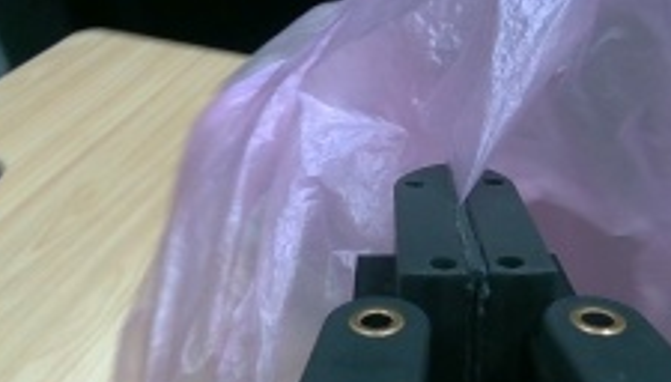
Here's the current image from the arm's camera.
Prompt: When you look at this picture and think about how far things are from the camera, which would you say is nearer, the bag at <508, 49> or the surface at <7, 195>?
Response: the bag at <508, 49>

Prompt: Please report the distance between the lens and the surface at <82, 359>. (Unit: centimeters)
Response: 36.5 cm

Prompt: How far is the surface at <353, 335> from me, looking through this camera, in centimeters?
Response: 7.3 cm

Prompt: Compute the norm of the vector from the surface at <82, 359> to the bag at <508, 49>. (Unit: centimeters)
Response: 31.4 cm

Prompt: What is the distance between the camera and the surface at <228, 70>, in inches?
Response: 24.8 in

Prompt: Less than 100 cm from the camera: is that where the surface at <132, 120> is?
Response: yes

